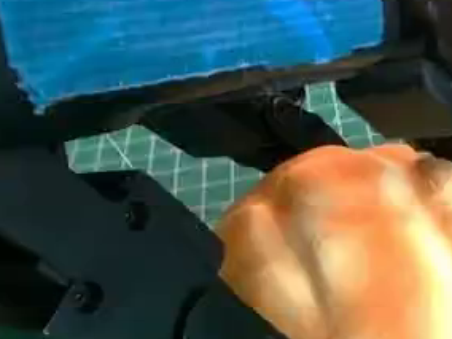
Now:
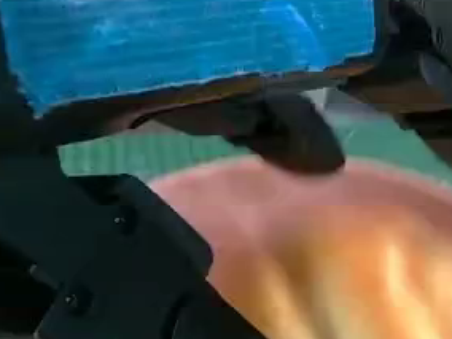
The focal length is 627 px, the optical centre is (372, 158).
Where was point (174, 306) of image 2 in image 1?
on the gripper
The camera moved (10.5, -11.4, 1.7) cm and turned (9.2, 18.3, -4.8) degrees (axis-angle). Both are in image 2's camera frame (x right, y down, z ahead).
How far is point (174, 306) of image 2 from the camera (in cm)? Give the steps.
Match in image 1: it moves with the camera, so can't triangulate
Depth by eye ≈ 8.7 cm
